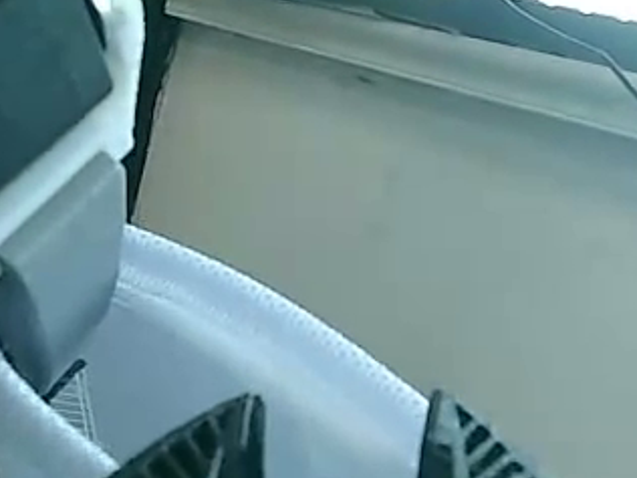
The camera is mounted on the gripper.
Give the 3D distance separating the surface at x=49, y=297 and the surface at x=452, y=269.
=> 385 mm
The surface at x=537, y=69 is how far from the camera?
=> 458 mm
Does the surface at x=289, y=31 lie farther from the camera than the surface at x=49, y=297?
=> yes
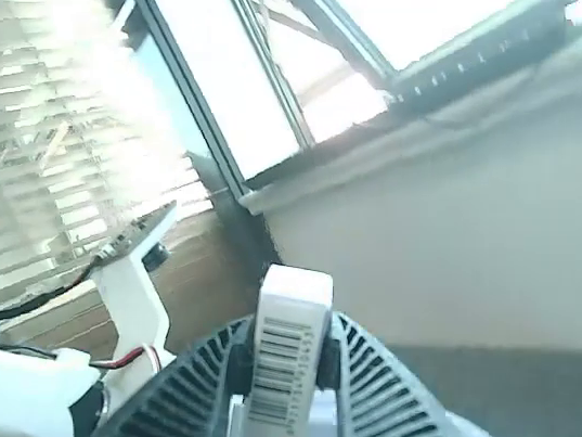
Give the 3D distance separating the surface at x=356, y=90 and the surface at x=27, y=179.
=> 749 mm
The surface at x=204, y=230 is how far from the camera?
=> 757 mm
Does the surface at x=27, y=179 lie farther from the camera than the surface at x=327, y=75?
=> no
